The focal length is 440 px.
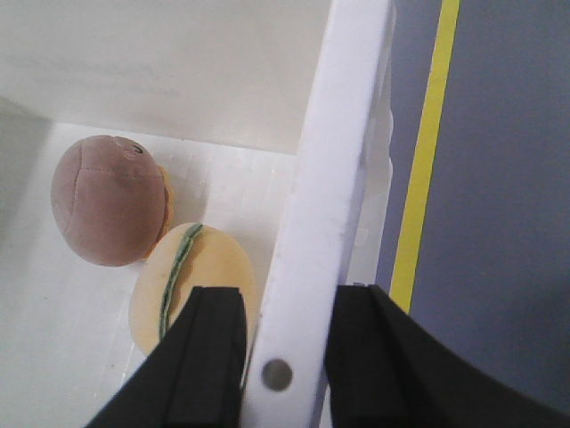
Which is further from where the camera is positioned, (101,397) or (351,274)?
(101,397)

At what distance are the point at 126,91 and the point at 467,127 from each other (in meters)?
1.022

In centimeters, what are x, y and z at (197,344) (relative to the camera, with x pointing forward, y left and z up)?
(8.6, 1.7, -2.8)

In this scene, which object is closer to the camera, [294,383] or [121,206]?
[294,383]

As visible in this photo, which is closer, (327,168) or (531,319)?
(327,168)

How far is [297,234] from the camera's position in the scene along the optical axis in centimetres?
9.8

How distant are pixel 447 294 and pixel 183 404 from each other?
1084mm

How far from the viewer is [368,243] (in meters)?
0.238

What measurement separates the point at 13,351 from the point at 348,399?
368 millimetres

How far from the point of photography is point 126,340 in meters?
0.340

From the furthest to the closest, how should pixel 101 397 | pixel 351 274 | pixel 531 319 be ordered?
pixel 531 319 > pixel 101 397 > pixel 351 274

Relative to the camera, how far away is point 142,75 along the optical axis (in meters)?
0.296

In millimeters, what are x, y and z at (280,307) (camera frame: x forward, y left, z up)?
(91, 1, -22)

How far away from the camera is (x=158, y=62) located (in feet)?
0.899

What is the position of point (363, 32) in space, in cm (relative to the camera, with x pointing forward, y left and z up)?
(11.4, -2.0, 4.3)

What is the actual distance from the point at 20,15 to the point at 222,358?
0.257 m

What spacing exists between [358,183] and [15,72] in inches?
12.74

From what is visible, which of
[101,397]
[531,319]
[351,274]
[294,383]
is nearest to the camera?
[294,383]

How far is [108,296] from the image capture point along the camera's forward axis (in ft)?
1.167

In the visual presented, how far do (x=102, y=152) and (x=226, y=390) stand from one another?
265 millimetres

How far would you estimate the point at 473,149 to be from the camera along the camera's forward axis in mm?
1143

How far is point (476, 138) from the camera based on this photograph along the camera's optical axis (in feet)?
3.750

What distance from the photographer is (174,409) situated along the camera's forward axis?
0.070 metres
